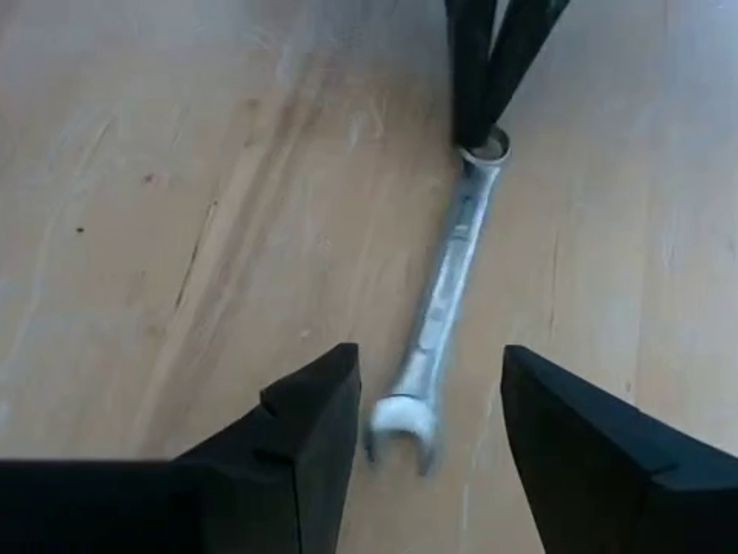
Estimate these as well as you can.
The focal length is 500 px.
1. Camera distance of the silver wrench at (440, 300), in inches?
I'd say 5.7 in.
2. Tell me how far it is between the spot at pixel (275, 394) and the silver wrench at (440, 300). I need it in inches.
3.0 in
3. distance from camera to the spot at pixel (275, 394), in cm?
7.8 cm, roughly.
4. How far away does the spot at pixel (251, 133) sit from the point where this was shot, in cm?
Close to 15.8 cm.
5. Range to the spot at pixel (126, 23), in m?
About 0.167 m.
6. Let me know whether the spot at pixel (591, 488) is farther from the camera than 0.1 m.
no
